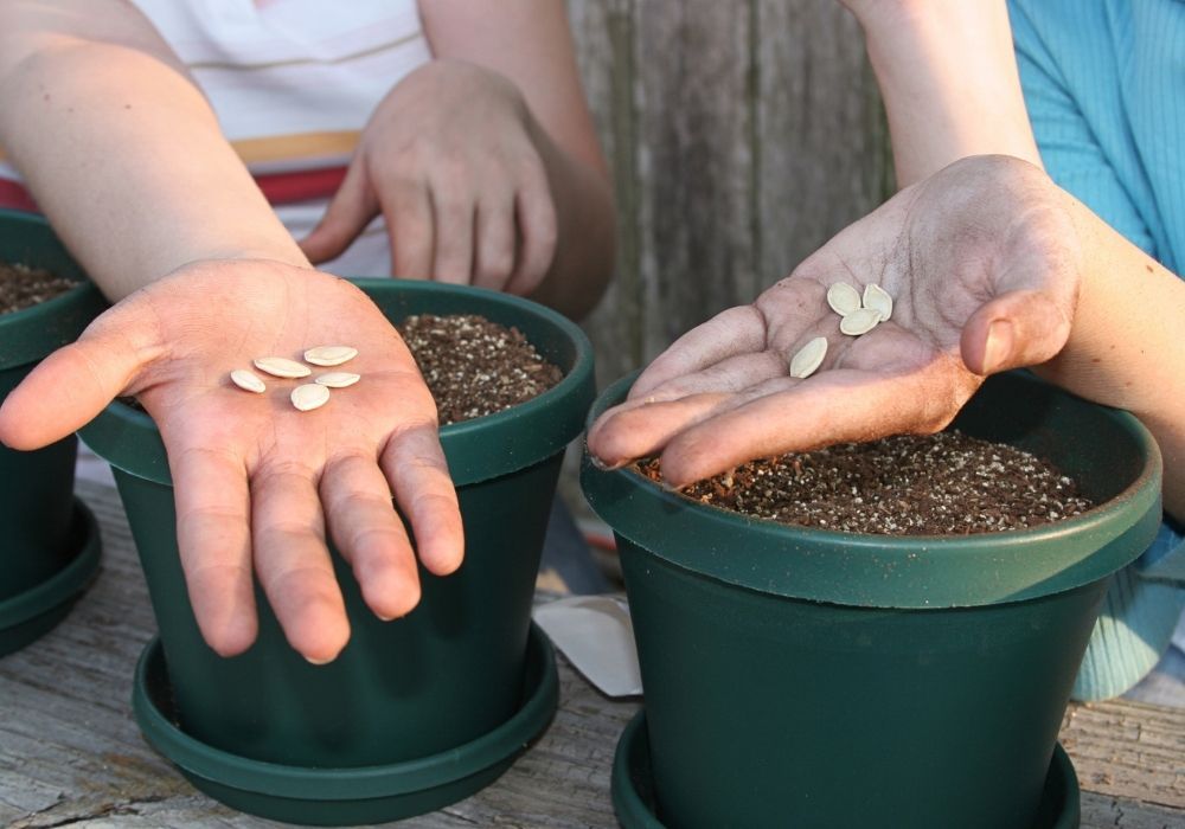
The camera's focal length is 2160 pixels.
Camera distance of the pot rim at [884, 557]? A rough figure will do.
Around 68 cm

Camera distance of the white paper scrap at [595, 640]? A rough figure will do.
Around 93 cm

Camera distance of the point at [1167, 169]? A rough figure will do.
Around 93 cm

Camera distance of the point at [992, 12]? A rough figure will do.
Around 91 cm

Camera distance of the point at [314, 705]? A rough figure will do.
Around 79 cm

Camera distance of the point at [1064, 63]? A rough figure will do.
Around 97 cm

